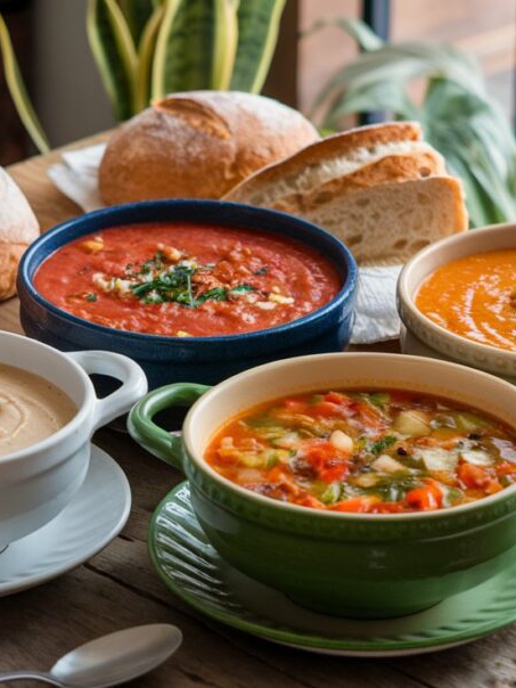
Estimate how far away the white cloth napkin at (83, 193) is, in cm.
129.5
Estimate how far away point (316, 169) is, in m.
1.330
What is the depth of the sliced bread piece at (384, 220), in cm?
133.2
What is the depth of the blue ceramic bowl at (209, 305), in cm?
116.4
